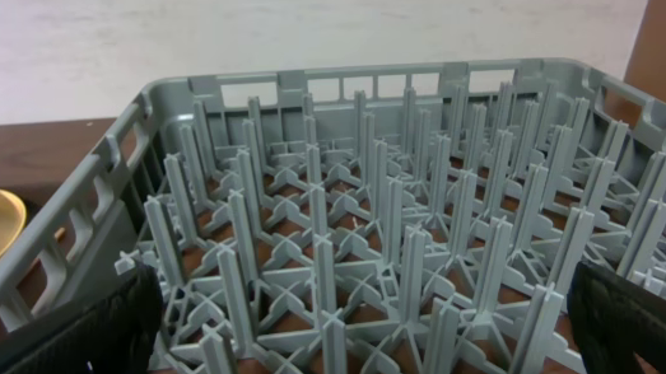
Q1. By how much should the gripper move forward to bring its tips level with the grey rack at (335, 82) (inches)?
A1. 16.5 in

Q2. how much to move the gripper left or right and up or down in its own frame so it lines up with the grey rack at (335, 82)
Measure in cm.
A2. left by 2.9 cm, then down by 6.3 cm

